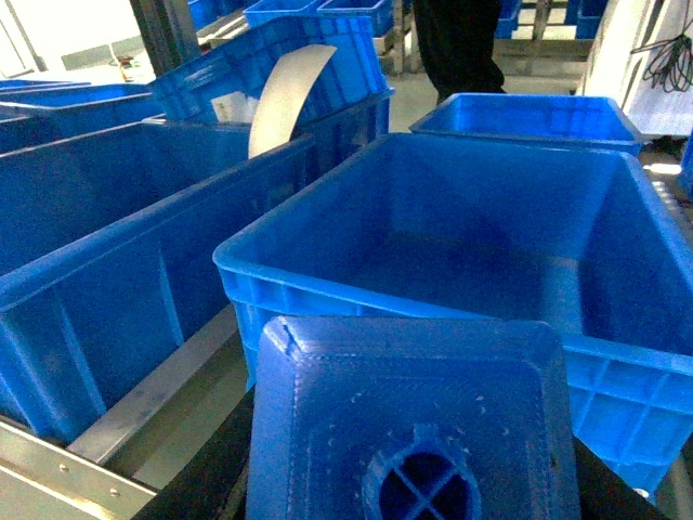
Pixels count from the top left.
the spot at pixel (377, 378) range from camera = 6 centimetres
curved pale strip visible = Yes
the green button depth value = Not in this picture
